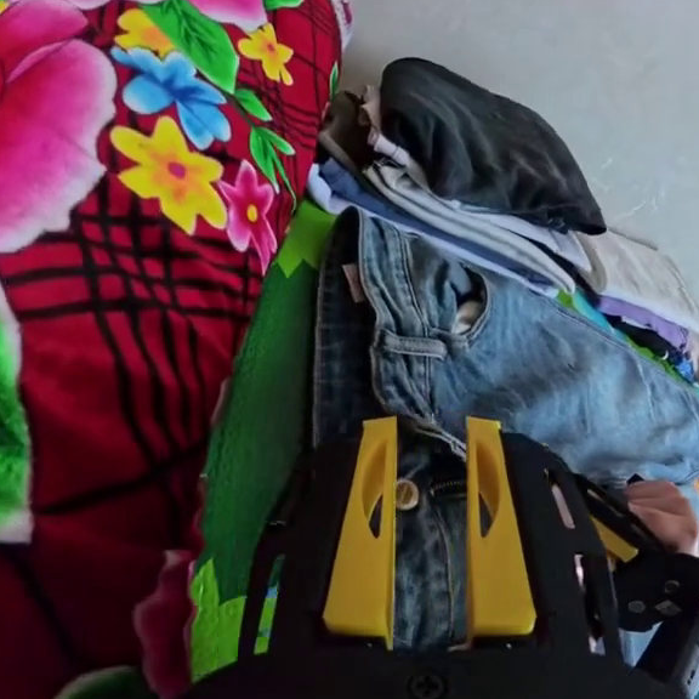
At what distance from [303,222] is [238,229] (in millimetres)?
197

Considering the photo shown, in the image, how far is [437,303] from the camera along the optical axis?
353 millimetres

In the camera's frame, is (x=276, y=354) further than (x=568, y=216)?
No

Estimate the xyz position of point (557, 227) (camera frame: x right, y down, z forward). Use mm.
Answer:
(309, -207, 460)

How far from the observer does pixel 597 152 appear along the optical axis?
27.75 inches

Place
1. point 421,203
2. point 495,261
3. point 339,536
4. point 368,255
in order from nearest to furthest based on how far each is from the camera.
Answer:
point 339,536 < point 368,255 < point 421,203 < point 495,261

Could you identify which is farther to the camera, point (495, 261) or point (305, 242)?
point (495, 261)

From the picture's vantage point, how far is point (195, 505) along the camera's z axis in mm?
150

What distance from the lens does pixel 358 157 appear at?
0.410m

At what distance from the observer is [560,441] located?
0.338 m

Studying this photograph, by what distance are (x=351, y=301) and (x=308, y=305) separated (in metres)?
0.041

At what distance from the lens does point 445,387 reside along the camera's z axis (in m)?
0.313

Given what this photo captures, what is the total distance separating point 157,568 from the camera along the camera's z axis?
0.336 feet

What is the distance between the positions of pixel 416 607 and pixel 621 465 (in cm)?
37.9

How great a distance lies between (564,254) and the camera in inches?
18.61

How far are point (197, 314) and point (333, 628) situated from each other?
162mm

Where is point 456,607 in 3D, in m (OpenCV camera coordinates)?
(0.068, 0.181, 0.188)

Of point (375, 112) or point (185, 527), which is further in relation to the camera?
point (375, 112)

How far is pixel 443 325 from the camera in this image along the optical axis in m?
0.345

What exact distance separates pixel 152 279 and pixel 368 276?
0.215 m

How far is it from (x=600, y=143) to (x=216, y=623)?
45.70 inches

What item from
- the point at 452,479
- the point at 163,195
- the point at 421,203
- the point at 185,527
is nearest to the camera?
the point at 185,527

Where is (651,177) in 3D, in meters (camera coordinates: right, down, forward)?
(0.828, -0.574, 0.696)
